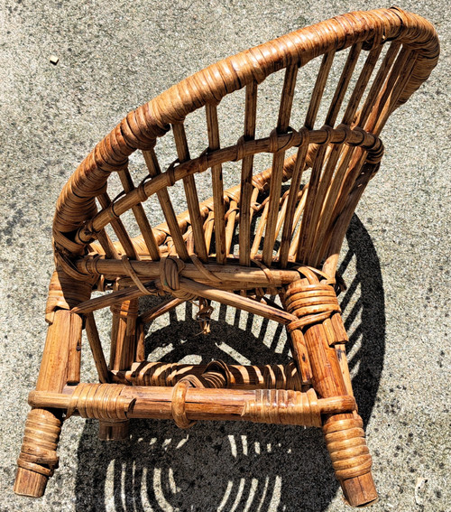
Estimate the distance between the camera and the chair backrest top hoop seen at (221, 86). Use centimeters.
about 42.8 centimetres
